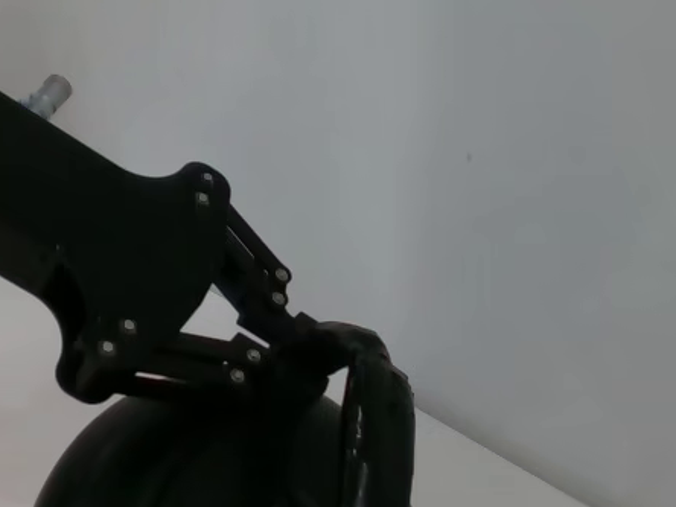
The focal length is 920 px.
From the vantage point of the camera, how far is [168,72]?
0.651 metres

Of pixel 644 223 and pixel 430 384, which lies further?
pixel 430 384

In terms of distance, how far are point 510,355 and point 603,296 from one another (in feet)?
0.227

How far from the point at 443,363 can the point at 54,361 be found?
0.804ft

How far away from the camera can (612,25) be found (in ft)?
1.257

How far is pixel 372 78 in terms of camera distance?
0.496m

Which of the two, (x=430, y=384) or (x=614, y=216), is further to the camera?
(x=430, y=384)

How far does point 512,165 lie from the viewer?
0.440 metres

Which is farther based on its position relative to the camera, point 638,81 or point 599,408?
point 599,408

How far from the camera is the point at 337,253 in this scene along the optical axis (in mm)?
557

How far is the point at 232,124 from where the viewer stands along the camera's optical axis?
60.7 centimetres

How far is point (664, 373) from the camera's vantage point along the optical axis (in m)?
0.406

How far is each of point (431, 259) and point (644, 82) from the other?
0.159 metres

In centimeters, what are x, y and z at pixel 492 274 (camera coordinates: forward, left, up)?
(46.7, -7.8, -1.1)

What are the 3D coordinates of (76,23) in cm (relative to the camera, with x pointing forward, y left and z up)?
(73.4, 20.9, 18.4)

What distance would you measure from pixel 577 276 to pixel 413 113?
0.399 feet

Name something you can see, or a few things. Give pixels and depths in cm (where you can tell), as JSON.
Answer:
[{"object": "handle", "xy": [379, 449]}, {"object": "teapot", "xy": [198, 500]}, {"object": "pale wall", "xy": [564, 84], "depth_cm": 40.8}]

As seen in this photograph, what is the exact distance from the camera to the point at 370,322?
54.9 cm
